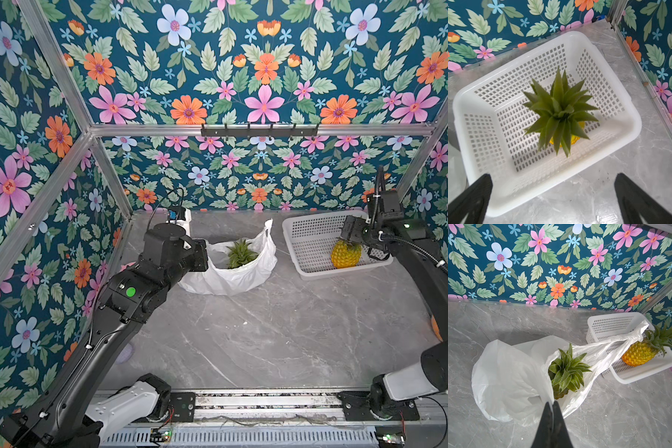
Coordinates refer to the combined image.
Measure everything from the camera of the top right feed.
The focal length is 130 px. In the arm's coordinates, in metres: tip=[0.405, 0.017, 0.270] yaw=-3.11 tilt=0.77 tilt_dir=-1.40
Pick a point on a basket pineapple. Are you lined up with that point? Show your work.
Basket pineapple: pixel (560, 112)
Where the gripper would land if lowered vertically: (562, 161)
Gap right in the picture ≈ 0.006 m
Gap up in the picture ≈ 0.065 m
Picture right, in the arm's axes = (cos(yaw), sin(yaw)) = (cos(-3.11), sin(-3.11)) = (-1.000, -0.032)
Picture up, in the arm's axes = (-sin(yaw), cos(yaw)) = (0.032, -1.000)
Move = gap right × picture right + gap up × picture up = 0.006 × (-1.000, -0.032) + 0.065 × (0.032, -1.000) = (-0.004, -0.065) m
Goal = tip + move = (0.405, 0.017) + (-0.004, -0.065) = (0.401, -0.048) m
Length of the move = √((-0.004)² + (-0.065)²) = 0.065 m
Lined up (within 0.02 m)? 0.065 ≥ 0.02, so no
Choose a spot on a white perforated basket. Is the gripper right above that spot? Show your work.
White perforated basket: pixel (481, 132)
Where the gripper would land if lowered vertically: (562, 161)
Gap right in the picture ≈ -0.202 m
Gap up in the picture ≈ 0.061 m
Picture right, in the arm's axes = (cos(yaw), sin(yaw)) = (cos(-3.11), sin(-3.11)) = (-1.000, -0.032)
Picture up, in the arm's axes = (-sin(yaw), cos(yaw)) = (0.032, -1.000)
Move = gap right × picture right + gap up × picture up = -0.202 × (-1.000, -0.032) + 0.061 × (0.032, -1.000) = (0.204, -0.055) m
Goal = tip + move = (0.405, 0.017) + (0.204, -0.055) = (0.609, -0.038) m
Length of the move = √(0.204² + (-0.055)²) = 0.211 m
Lined up (within 0.02 m)? 0.211 ≥ 0.02, so no
